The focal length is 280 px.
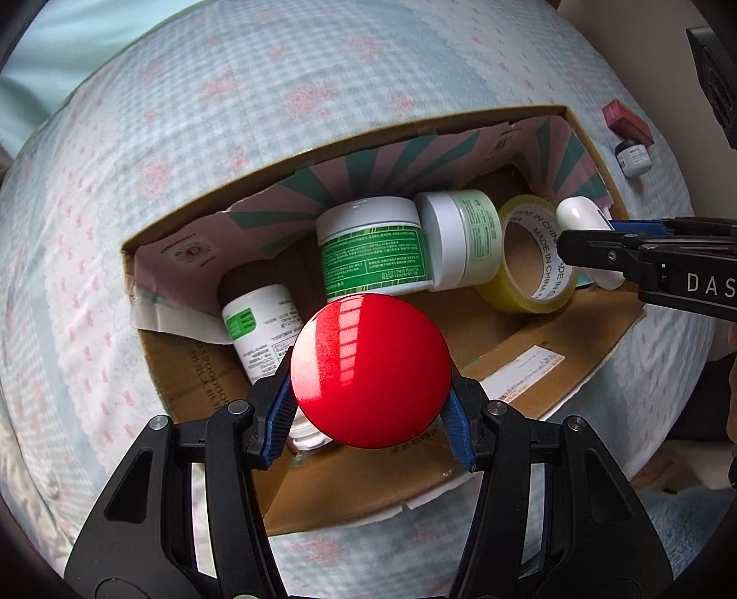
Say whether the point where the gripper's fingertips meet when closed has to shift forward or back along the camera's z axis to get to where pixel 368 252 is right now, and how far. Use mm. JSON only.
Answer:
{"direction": "forward", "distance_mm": 21}

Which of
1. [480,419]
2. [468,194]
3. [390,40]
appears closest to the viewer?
[480,419]

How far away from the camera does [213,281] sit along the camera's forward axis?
185 millimetres

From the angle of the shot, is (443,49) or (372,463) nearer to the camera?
(372,463)

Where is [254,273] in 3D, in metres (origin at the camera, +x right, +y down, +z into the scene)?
(-0.084, -0.007, 0.200)

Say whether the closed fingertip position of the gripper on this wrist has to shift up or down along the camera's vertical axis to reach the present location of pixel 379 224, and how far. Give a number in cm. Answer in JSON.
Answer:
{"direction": "up", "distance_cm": 6.7}

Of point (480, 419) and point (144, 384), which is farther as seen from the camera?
point (144, 384)

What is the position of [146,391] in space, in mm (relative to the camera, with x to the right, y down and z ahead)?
(-201, 98, 184)

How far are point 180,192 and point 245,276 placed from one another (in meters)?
0.110

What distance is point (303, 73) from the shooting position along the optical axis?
0.229m

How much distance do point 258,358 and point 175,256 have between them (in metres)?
0.079

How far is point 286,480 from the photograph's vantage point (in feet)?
0.483

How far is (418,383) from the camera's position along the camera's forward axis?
8.6 cm

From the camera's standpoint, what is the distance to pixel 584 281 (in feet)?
0.663

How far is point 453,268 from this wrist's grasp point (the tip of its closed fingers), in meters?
0.074

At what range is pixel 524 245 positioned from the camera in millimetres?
226

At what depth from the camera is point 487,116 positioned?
5.36 inches

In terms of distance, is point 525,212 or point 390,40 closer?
point 525,212

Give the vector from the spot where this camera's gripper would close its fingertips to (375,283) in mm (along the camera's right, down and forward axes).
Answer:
(4, -35, 20)

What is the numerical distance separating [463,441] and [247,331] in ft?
0.431

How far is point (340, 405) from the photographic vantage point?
0.082 m

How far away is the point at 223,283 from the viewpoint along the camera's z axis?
0.195 m

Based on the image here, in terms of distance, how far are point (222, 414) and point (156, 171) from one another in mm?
260

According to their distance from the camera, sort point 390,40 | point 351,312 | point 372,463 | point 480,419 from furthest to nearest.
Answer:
1. point 390,40
2. point 372,463
3. point 351,312
4. point 480,419

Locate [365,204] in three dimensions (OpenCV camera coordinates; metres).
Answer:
(-0.002, -0.044, 0.154)

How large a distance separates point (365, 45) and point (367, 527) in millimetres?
493

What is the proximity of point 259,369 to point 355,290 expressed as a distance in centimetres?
7.5
